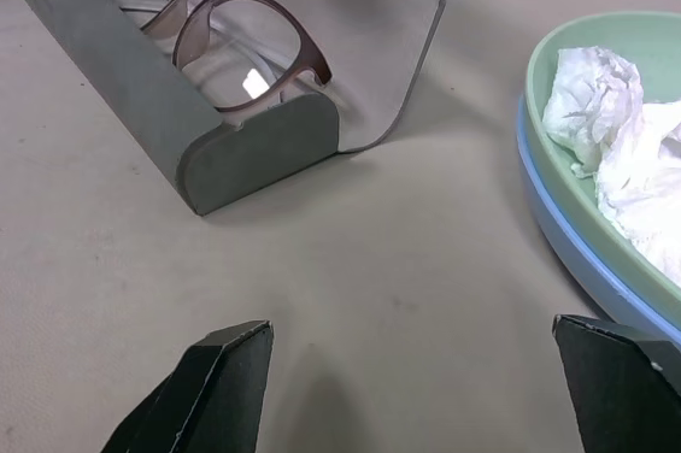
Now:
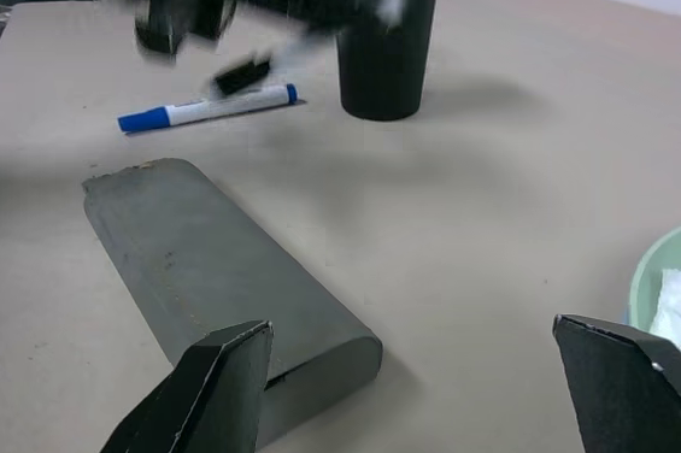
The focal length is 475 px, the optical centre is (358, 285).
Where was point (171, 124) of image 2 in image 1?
out of view
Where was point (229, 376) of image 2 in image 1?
on the gripper
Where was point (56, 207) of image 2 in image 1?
out of view
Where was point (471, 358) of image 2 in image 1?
[362, 165]
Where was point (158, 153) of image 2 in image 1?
out of view
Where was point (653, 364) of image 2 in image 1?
on the gripper
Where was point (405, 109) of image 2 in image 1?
out of view
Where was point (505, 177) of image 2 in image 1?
out of view
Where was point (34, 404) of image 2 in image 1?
out of view
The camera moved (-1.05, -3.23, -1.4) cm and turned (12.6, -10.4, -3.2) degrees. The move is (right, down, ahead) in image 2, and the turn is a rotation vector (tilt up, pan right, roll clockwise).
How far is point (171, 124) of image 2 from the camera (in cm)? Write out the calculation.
Match in image 1: out of view, so can't triangulate
Depth by eye ≈ 33.8 cm
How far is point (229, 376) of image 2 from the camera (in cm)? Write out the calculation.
Match in image 1: it moves with the camera, so can't triangulate
Depth by eye ≈ 7.7 cm
